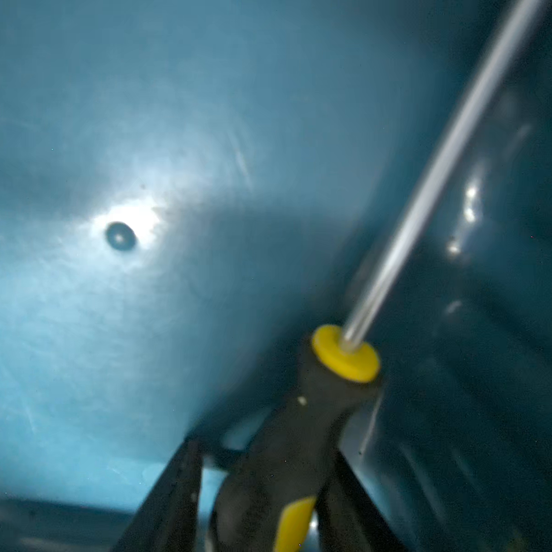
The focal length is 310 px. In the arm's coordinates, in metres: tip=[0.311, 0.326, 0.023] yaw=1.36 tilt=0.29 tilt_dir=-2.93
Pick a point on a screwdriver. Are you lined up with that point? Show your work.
Screwdriver: at (276, 501)
Going straight down, the gripper lands at: (261, 456)
Error right in the image: about 0.007 m
Error up in the image: about 0.008 m (measured parallel to the ground, though from here the point appears below the landing spot)
Image right, in the arm's axes = (cos(yaw), sin(yaw)) = (cos(1.36), sin(1.36)) = (0.209, 0.978)
Image up, in the arm's axes = (-sin(yaw), cos(yaw)) = (-0.978, 0.209)
Move = error right * image right + error up * image up = 0.007 * (0.209, 0.978) + 0.008 * (-0.978, 0.209) = (-0.006, 0.009) m
New position = tip + move = (0.311, 0.326) + (-0.006, 0.009) = (0.305, 0.335) m
Distance to move = sqrt((-0.006)^2 + 0.009^2) = 0.011 m
Lined up (within 0.02 m)? 0.011 < 0.02, so yes
